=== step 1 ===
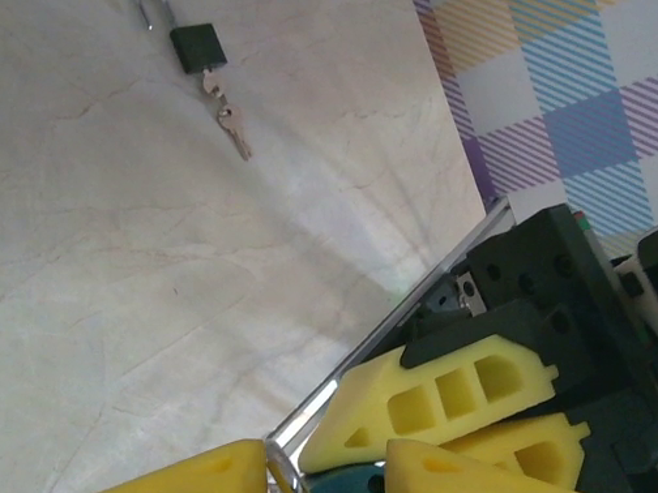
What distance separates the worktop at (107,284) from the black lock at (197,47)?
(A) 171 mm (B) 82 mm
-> A
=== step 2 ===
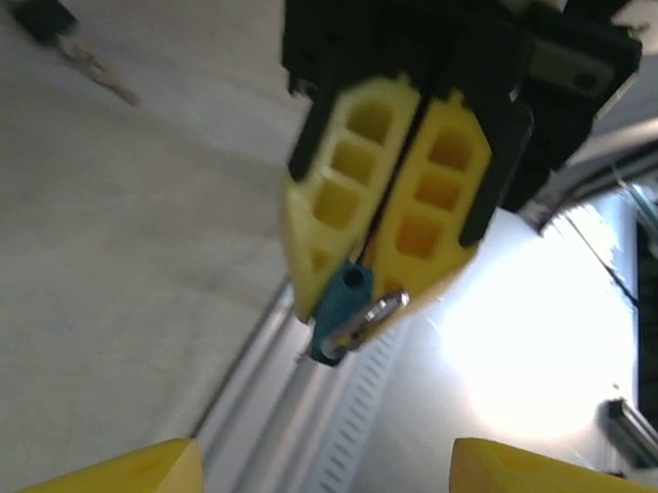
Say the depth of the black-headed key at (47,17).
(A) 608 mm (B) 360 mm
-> B
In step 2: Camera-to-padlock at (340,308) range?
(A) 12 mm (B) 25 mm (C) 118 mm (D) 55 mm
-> C
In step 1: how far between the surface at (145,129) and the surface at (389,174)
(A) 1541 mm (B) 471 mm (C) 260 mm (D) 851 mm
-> C
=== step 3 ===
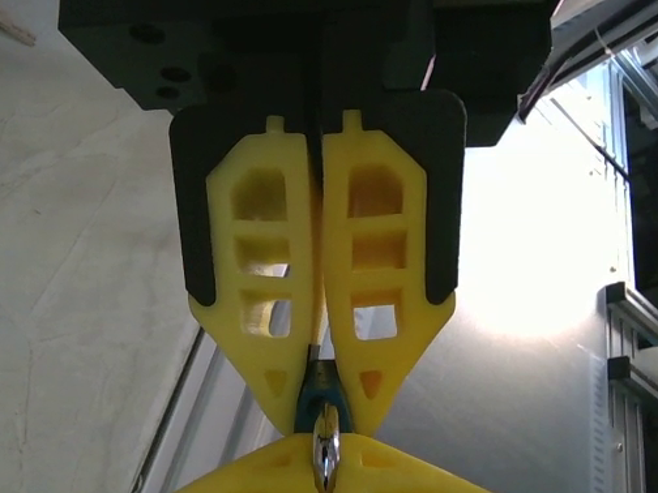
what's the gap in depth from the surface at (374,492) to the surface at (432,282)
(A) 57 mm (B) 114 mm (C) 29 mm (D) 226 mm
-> C
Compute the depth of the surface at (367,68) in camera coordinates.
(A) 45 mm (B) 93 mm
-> B
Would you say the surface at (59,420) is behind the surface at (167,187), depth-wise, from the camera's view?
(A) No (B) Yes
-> A
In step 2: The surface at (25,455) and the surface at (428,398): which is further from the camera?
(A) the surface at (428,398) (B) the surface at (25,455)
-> A
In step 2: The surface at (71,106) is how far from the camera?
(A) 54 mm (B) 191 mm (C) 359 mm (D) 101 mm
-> C
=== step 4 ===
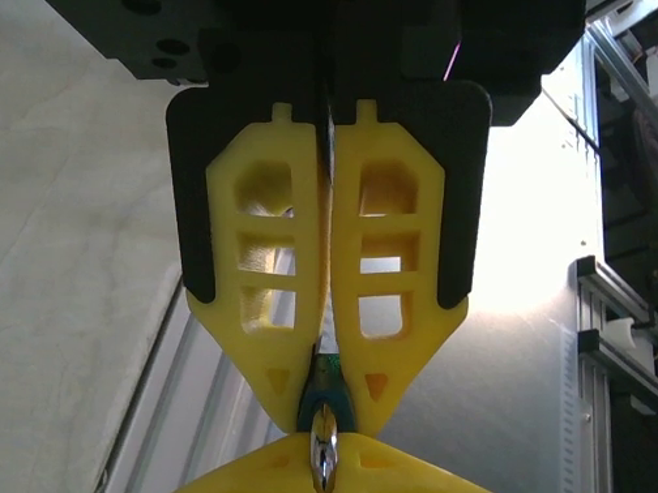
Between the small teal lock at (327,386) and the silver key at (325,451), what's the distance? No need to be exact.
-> 16 mm
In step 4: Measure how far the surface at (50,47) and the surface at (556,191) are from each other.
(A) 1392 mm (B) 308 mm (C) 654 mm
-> C
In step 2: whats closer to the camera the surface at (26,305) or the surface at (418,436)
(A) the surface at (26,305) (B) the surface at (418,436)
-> A
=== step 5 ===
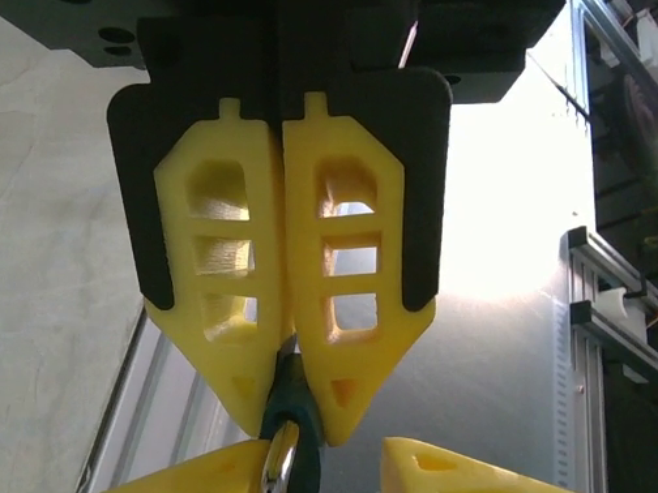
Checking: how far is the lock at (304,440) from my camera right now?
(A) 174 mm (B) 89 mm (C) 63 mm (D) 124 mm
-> B
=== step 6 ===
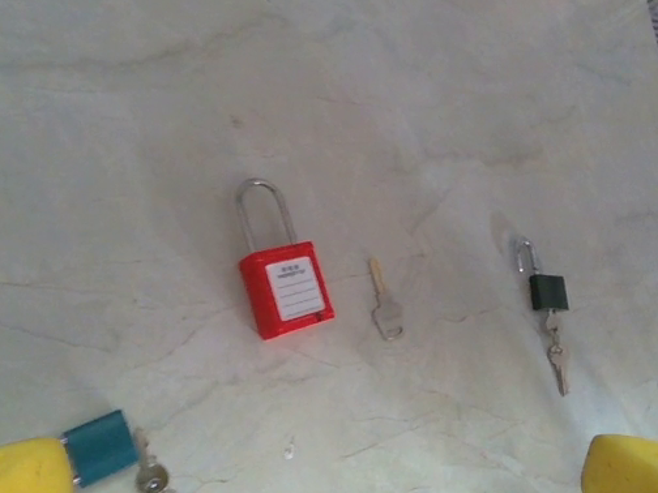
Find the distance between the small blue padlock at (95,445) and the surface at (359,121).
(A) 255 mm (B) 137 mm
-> A
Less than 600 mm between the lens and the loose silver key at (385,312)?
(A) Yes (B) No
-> A
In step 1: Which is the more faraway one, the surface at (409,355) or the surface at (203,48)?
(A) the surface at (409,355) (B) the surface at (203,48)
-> B
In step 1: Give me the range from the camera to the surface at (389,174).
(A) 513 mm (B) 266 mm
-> A
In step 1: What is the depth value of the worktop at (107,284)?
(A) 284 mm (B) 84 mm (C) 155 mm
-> A
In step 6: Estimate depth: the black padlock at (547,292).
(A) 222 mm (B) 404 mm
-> B
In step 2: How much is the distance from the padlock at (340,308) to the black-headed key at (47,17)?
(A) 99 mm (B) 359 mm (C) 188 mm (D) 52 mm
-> B
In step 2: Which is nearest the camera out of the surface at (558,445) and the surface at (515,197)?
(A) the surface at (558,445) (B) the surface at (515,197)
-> B
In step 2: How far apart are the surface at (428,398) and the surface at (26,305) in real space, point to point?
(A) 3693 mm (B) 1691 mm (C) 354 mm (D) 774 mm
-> C
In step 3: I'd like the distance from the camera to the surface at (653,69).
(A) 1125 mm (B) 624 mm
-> A
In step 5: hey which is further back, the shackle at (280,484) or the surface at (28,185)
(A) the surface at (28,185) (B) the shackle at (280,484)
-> A
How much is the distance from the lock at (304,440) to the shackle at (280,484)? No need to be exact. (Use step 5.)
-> 15 mm
